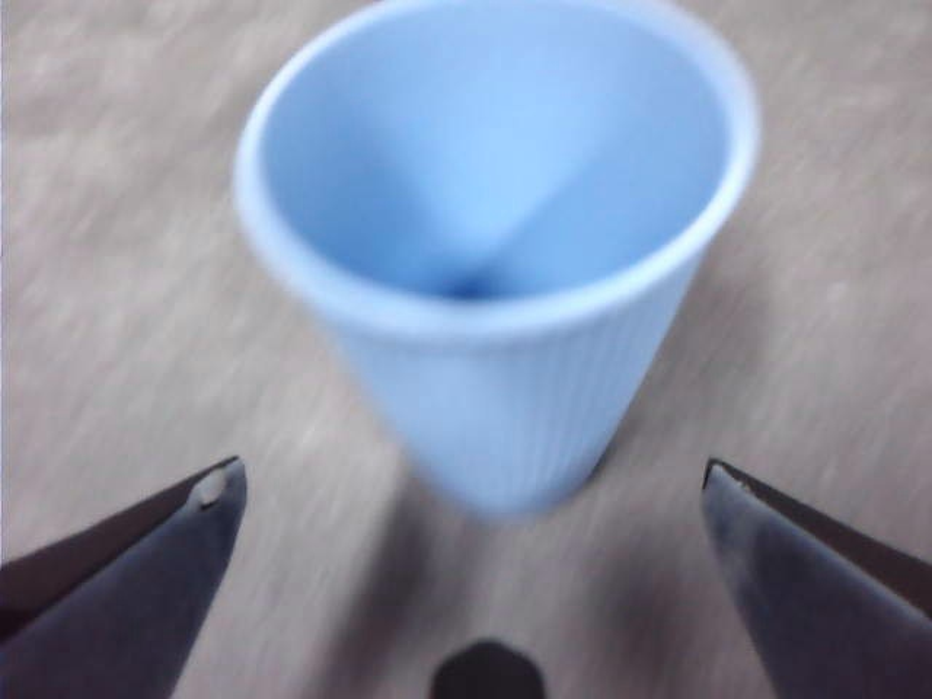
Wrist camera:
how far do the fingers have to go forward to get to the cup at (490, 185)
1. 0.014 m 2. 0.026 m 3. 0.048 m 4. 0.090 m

3.

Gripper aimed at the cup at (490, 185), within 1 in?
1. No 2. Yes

1.

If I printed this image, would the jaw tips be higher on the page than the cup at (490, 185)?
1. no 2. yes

1.

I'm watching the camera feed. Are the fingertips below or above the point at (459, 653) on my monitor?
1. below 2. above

2.

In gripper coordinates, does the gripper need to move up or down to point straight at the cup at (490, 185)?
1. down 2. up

2.

